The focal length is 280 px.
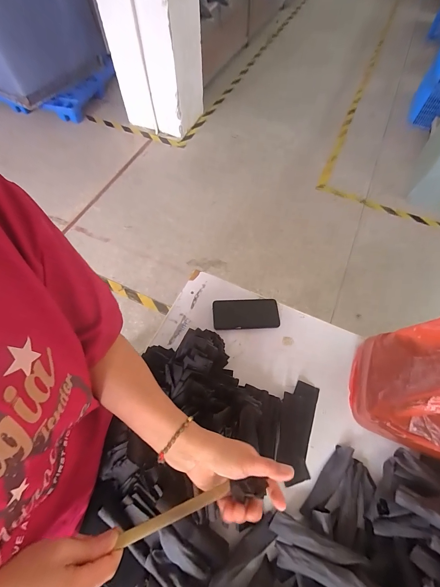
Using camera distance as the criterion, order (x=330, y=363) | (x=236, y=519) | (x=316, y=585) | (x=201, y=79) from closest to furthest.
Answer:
1. (x=236, y=519)
2. (x=316, y=585)
3. (x=330, y=363)
4. (x=201, y=79)

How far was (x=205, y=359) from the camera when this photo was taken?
567 millimetres

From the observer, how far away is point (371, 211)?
2.004 meters

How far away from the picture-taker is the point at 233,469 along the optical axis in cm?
35.0

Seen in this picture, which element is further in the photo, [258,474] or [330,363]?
[330,363]

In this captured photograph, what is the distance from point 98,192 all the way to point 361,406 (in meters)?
2.259

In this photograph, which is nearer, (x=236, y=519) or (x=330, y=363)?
(x=236, y=519)

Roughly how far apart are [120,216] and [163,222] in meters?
0.372

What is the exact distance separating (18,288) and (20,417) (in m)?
0.108

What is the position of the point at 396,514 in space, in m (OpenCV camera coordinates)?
(0.298, 0.373, 0.473)

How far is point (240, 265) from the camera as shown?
176.6 cm

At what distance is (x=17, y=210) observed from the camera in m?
0.232

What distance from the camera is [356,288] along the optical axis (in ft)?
5.528

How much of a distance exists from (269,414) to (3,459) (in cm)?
46.5

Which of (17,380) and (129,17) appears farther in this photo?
(129,17)

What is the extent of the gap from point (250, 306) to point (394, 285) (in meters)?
1.321

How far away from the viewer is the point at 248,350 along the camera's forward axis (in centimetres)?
66.1

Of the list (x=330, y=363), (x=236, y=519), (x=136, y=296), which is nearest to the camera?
(x=236, y=519)

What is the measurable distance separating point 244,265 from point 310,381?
1.203 meters

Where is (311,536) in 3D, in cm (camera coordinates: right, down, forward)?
(15.2, 40.2, 46.3)

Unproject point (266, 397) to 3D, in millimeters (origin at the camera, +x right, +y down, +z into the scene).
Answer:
(99, 222, 594)

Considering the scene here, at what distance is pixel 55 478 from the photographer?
0.309 meters

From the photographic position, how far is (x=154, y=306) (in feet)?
5.303
